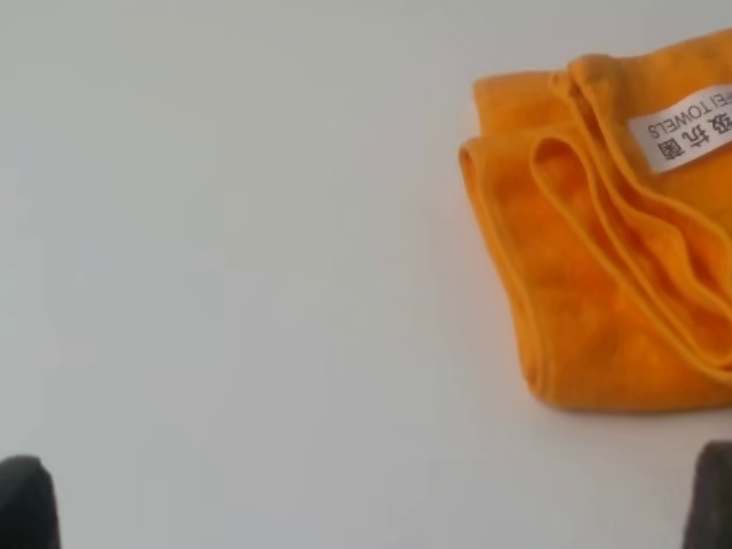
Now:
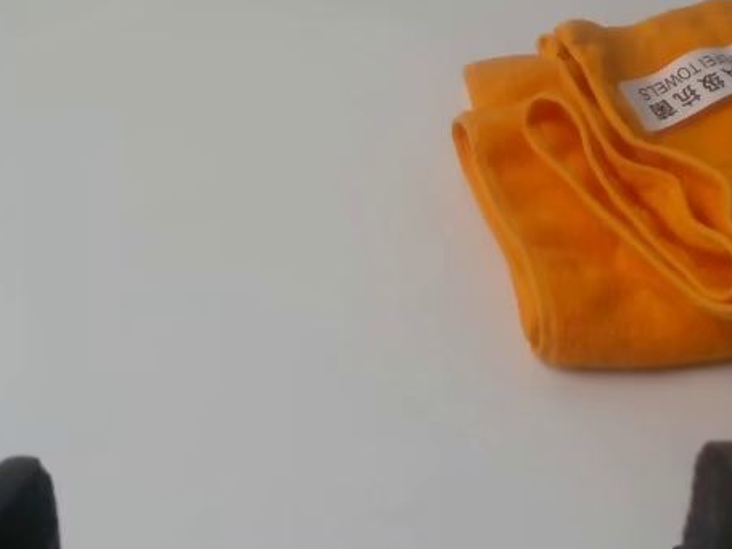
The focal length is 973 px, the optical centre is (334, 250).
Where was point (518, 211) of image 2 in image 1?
[522, 248]
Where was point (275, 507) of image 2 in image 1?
[272, 540]
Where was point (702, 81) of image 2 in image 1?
[712, 121]
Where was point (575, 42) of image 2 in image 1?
[587, 80]
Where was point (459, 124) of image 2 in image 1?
[465, 151]
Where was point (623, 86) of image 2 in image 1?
[633, 123]
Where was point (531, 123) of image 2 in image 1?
[538, 160]
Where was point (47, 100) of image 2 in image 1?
[52, 101]
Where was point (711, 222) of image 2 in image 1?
[712, 281]
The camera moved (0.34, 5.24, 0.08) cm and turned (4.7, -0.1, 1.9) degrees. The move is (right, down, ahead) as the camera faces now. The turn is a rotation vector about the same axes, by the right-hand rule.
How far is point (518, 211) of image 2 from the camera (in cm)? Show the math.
Match in image 1: (522, 248)
Lens distortion: small
Without the rotation = (522, 248) rotated by (-4.7, 0.1, -1.9) degrees = (525, 322)
Shift in y = 322 - 211 = 111 px
Pixels from centre = 322 - 250 = 72 px
Depth = (focal length * move down - pixels from centre * move ahead) / shift = (973 * 5.24 - 72 * 0.08) / 111 = (5098.52 - 5.76) / 111 = 5092.76 / 111 = 45.9 cm
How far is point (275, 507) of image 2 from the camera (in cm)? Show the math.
Match in image 1: (272, 540)
Lens distortion: small
Without the rotation = (272, 540) rotated by (-4.7, 0.1, -1.9) degrees = (283, 631)
Shift in y = 631 - 507 = 124 px
Pixels from centre = 631 - 250 = 381 px
Depth = (focal length * move down - pixels from centre * move ahead) / shift = (973 * 5.24 - 381 * 0.08) / 124 = (5098.52 - 30.48) / 124 = 5068.04 / 124 = 40.9 cm
